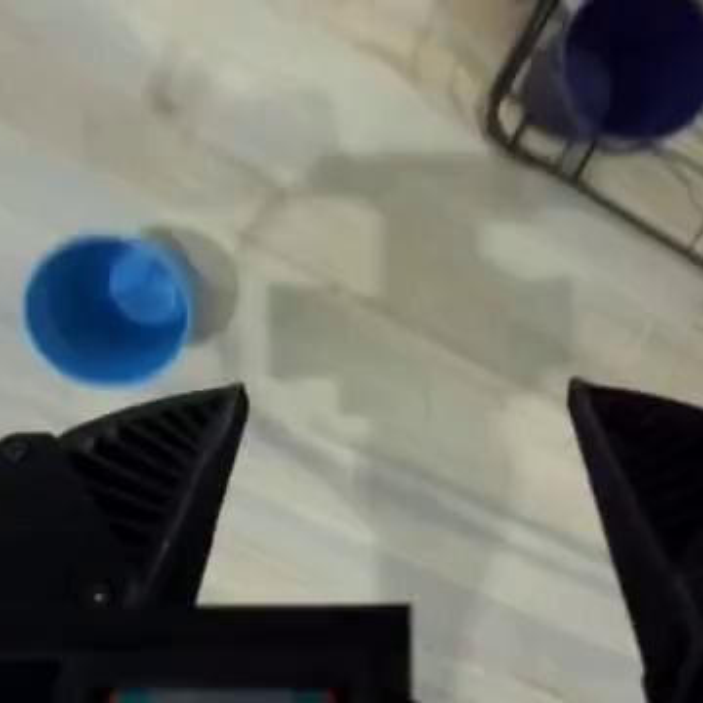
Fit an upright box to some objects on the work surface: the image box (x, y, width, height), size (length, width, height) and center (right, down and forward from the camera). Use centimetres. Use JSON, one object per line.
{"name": "blue plastic cup", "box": [25, 234, 168, 151], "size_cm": [7.2, 6.3, 9.2], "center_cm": [-12.6, -2.8, 40.3]}

